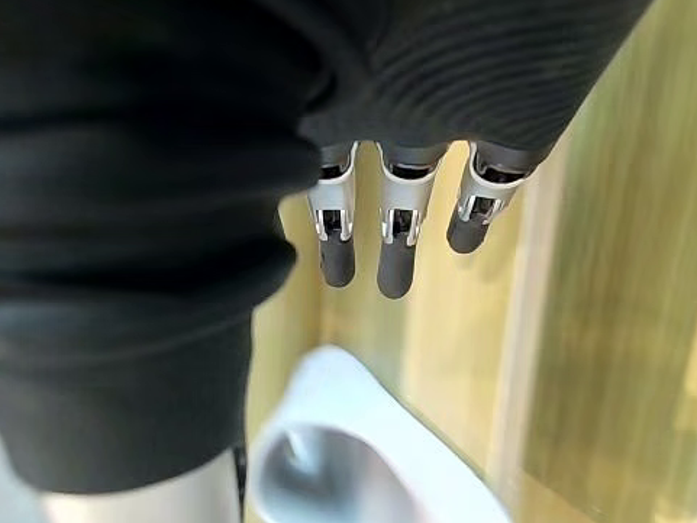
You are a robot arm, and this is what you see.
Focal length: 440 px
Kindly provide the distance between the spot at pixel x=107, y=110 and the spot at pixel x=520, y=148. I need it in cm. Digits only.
6.7
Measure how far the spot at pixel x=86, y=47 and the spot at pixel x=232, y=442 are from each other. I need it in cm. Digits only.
5.1
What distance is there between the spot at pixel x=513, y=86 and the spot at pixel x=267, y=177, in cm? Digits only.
3.8
